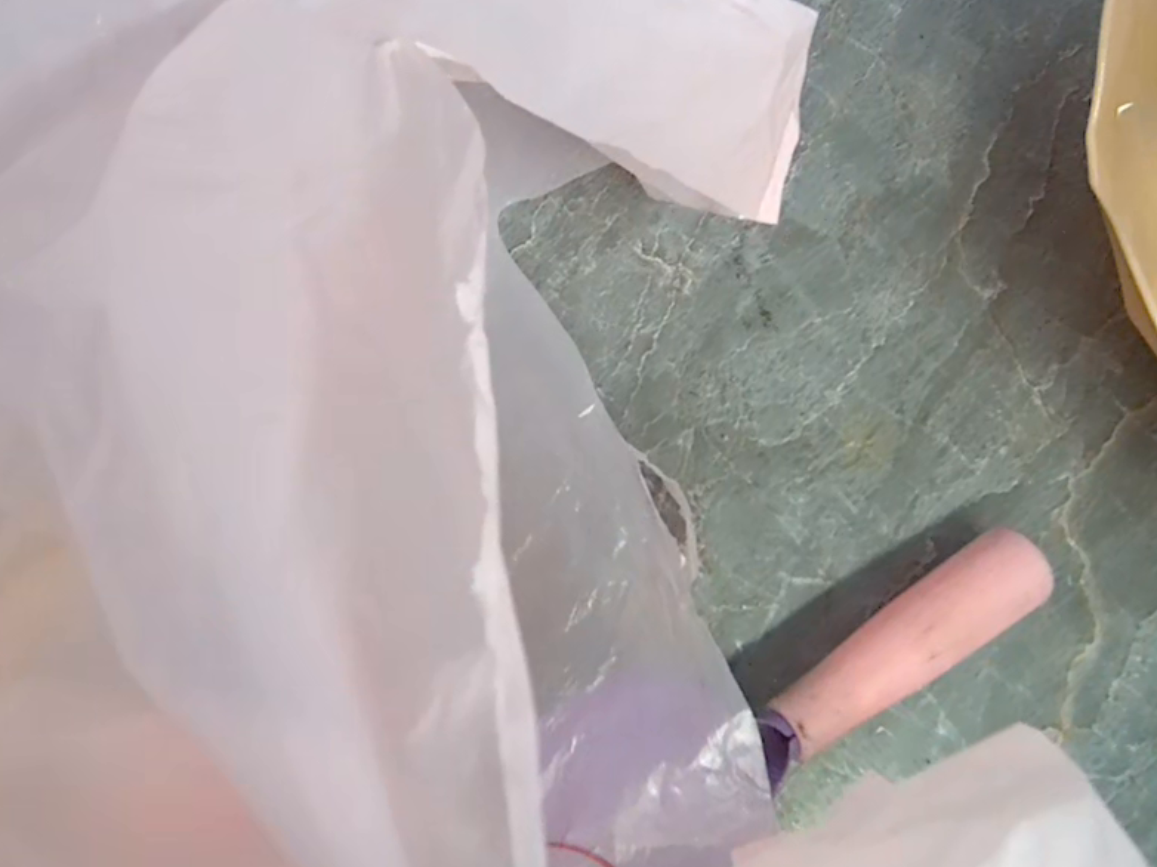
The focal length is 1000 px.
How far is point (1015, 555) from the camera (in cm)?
30.5
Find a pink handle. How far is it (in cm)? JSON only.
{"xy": [984, 588], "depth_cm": 30.1}
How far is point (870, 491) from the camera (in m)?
0.33
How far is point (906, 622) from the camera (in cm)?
29.8
